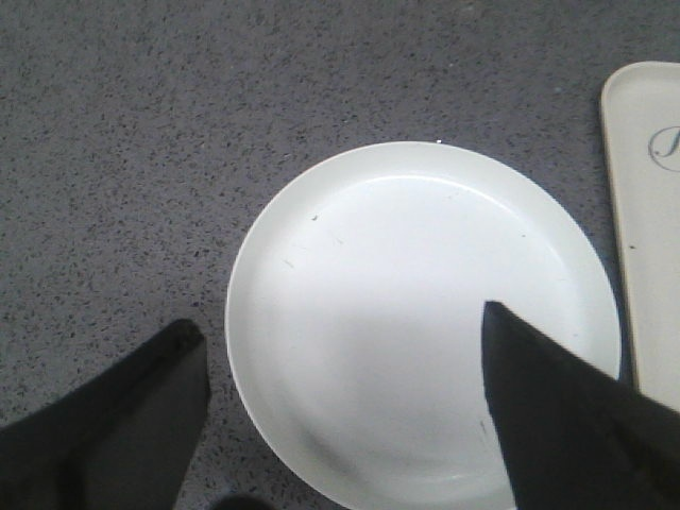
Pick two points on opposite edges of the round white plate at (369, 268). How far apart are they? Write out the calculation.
Actual size ≈ 18.5 cm
Edge pixels: (296, 472), (529, 181)
Apparent size = √((529 - 296)² + (472 - 181)²) = 373 px
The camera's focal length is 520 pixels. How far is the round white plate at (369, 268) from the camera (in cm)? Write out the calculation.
Distance from the camera = focal length · actual size / apparent size = 520 · 18.5 / 373 = 25.8 cm
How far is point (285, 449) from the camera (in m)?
0.238
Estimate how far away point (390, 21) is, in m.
0.353
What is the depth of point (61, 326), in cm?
26.7
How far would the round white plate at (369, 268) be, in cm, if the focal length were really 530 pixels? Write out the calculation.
Distance from the camera = focal length · actual size / apparent size = 530 · 18.5 / 373 = 26.3 cm
